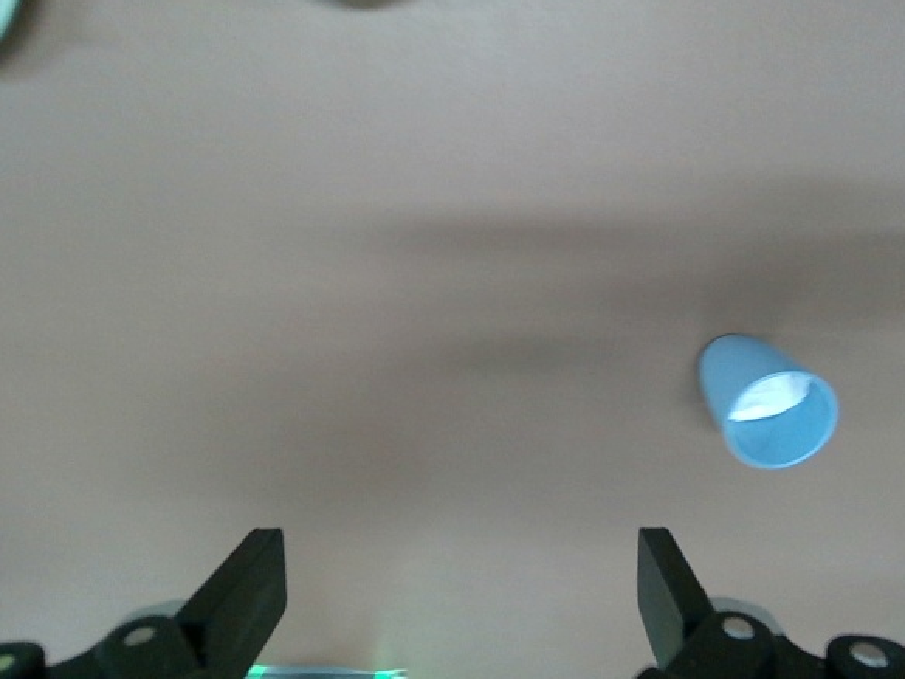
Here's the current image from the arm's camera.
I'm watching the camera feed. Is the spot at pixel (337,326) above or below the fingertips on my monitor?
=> above
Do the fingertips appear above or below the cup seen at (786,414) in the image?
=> below
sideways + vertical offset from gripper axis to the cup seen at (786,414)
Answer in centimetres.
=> 24.1 to the right, then 4.7 down
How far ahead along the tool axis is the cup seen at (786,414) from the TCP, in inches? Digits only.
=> 12.5
